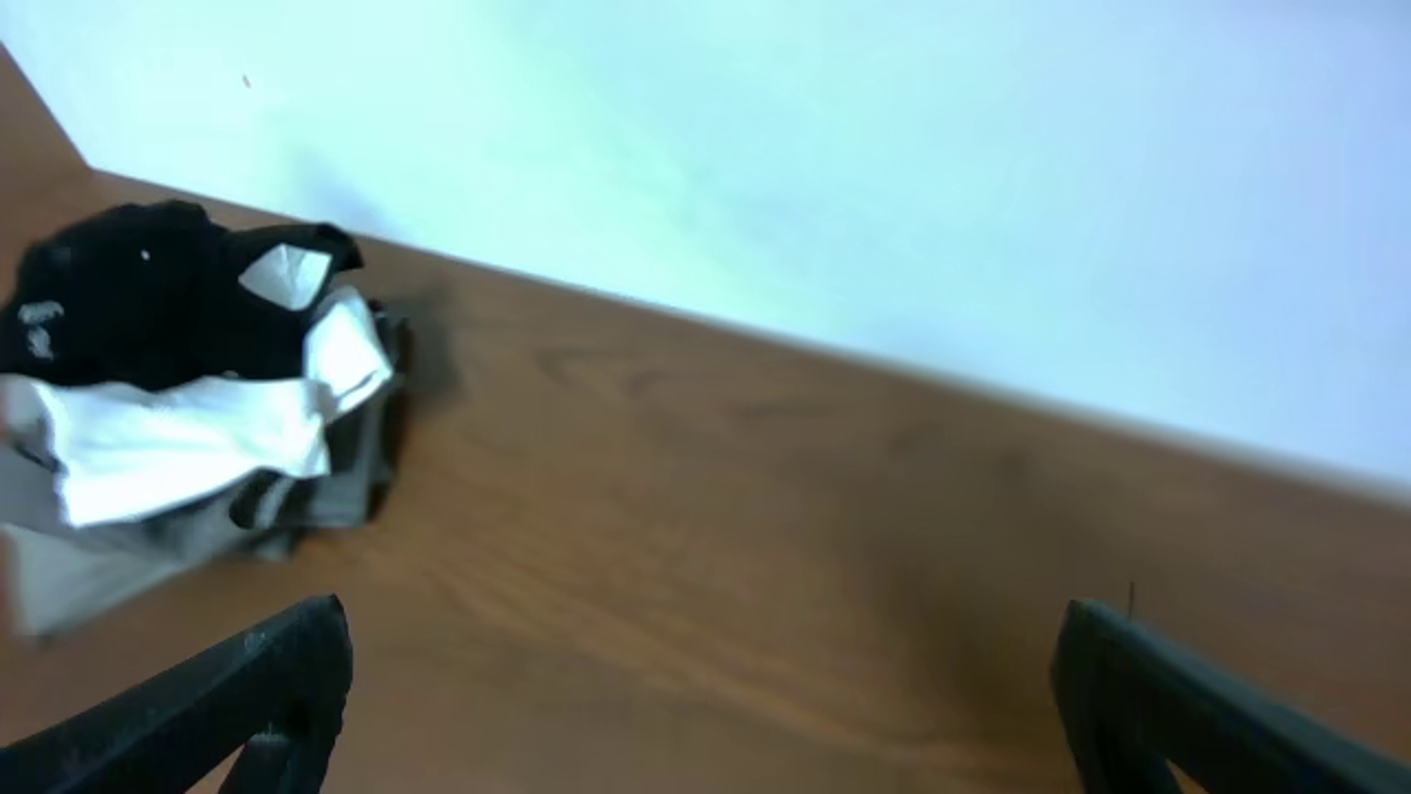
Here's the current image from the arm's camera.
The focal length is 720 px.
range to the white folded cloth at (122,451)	48.7 cm
